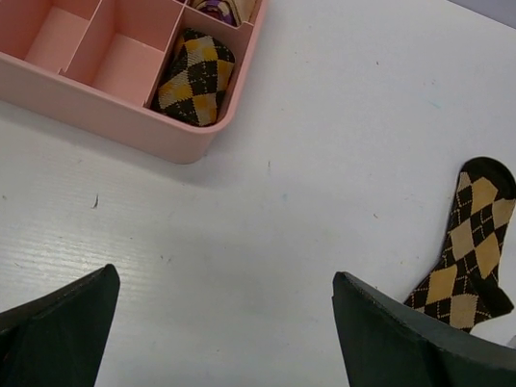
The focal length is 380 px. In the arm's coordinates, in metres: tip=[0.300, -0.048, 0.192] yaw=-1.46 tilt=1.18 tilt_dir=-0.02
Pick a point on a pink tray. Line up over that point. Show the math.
Pink tray: at (107, 124)
Spot straight below the gripper: (167, 311)
Error right in the picture ≈ -0.063 m
Error up in the picture ≈ 0.142 m
Picture right, in the arm's axes = (cos(yaw), sin(yaw)) = (cos(-1.46), sin(-1.46)) = (0.111, -0.994)
Picture up, in the arm's axes = (-sin(yaw), cos(yaw)) = (0.994, 0.111)
Move = error right * picture right + error up * picture up = -0.063 * (0.111, -0.994) + 0.142 * (0.994, 0.111) = (0.134, 0.078) m
New position = tip + move = (0.300, -0.048) + (0.134, 0.078) = (0.434, 0.030) m
Distance to move = sqrt(0.134^2 + 0.078^2) = 0.155 m
Lined up already (within 0.02 m)? 0.155 >= 0.02, so no
